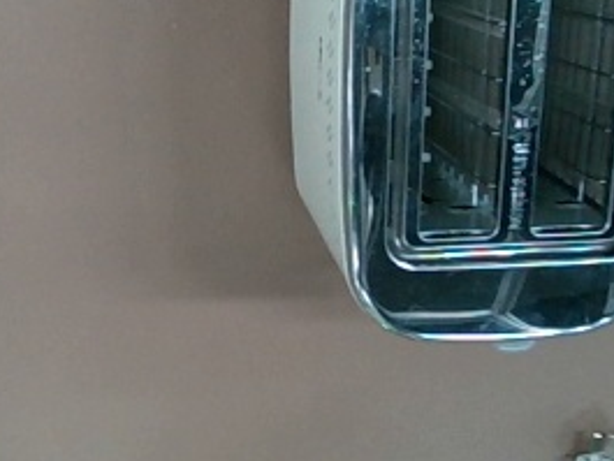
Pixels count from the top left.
Query: Find the depth of the cream toaster @ column 508, row 77.
Result: 42 centimetres.
Query: Find the depth of the spot at column 582, row 364.
Result: 67 centimetres.
Query: Find the depth of the spot at column 529, row 93.
Result: 42 centimetres.
Query: Find the depth of the spot at column 170, row 3.
Result: 54 centimetres.
Query: Find the depth of the spot at column 404, row 84.
Result: 39 centimetres.
